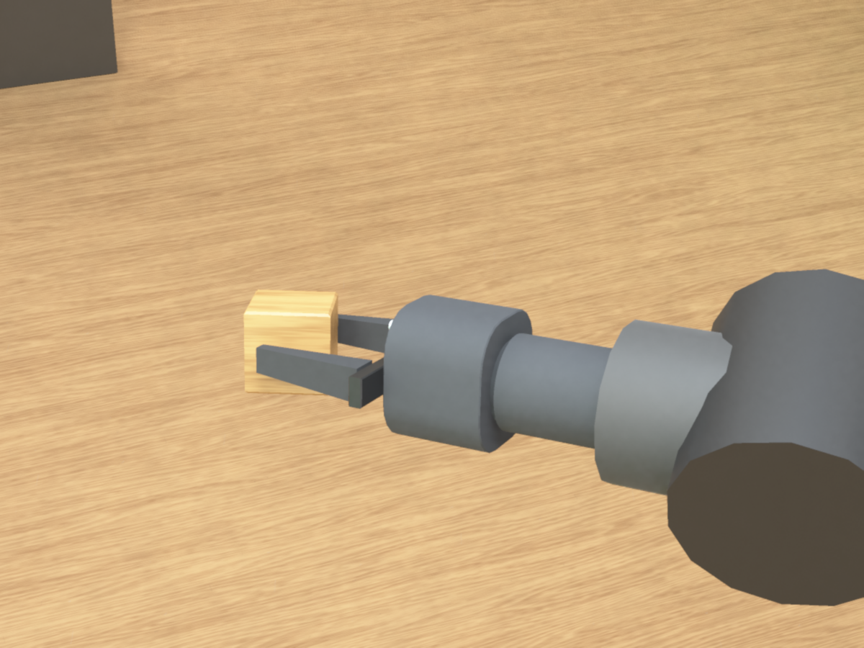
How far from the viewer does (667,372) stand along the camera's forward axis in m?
0.518

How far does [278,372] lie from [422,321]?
6.7 centimetres

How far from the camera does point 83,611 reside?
5.501 ft

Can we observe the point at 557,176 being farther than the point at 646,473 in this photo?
Yes

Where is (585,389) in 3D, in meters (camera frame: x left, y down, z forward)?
(-0.058, 0.025, 0.540)

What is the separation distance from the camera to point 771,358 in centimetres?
50.0

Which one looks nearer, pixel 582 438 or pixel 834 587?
pixel 834 587

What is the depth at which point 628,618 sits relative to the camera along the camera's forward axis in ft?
5.682

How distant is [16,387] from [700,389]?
1553 millimetres

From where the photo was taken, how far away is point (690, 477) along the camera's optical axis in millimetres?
491

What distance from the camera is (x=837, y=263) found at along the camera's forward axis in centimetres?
224.0

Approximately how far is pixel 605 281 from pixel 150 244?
2.267ft

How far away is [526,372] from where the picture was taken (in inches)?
21.68

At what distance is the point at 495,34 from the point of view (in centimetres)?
262.6

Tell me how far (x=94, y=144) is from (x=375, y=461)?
79.2cm

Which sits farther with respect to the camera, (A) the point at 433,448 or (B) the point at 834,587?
(A) the point at 433,448

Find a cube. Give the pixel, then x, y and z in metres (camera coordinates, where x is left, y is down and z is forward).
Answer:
(288, 330), at (0.060, 0.003, 0.597)

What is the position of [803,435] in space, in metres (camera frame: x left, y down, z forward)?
(-0.122, 0.037, 0.467)
